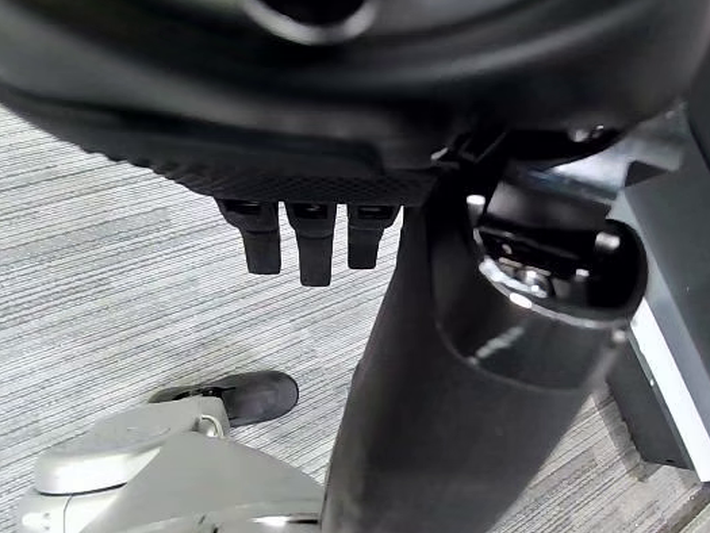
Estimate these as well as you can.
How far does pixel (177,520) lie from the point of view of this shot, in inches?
6.9 inches

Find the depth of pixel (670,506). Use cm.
74.2 centimeters

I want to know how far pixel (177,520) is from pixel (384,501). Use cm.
13.5 centimeters

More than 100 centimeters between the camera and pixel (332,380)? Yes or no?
no

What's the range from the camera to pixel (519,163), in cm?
6.3 centimeters

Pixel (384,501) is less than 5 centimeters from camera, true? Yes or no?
no

